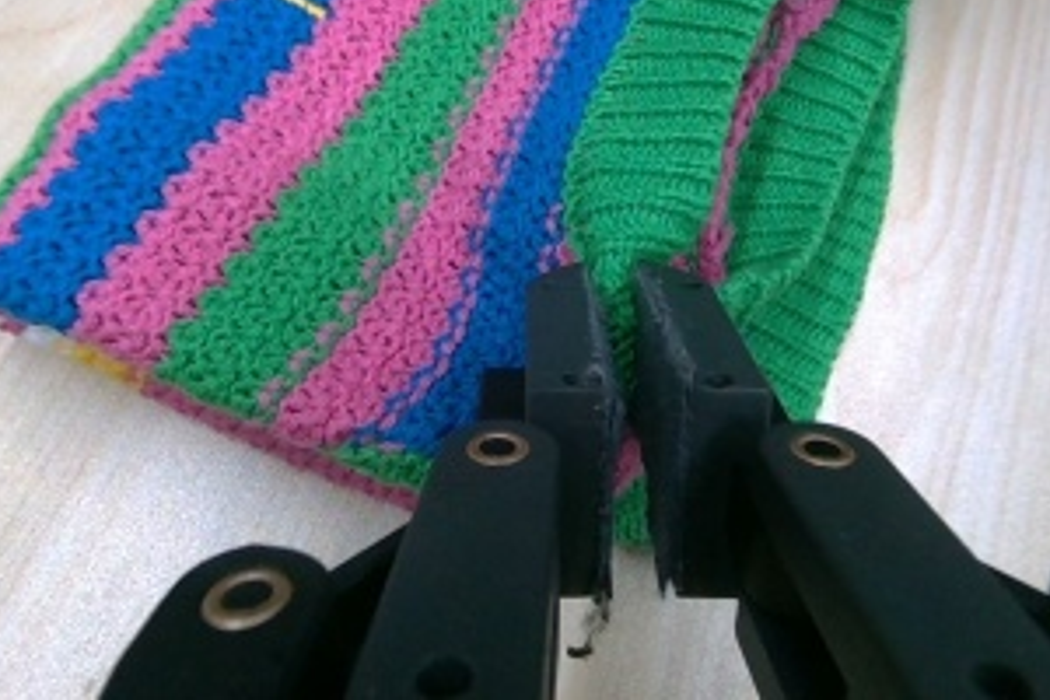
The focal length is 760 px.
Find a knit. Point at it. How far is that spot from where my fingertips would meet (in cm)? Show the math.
Where the fingertips would meet: pixel (611, 330), depth: about 11.4 cm
Knit: pixel (491, 71), depth: about 12.3 cm
Forward = object depth - fingertip depth = 12.3 - 11.4 = 0.9 cm
Right of the fingertips: about -1.8 cm
Down from the fingertips: about -4.1 cm
Distance = sqrt(forward^2 + right^2 + down^2) = sqrt(0.9^2 + (-1.8)^2 + (-4.1)^2) = 4.6 cm
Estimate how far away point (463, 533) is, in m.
0.06
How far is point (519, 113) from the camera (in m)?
0.12
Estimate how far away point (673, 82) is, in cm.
11.6
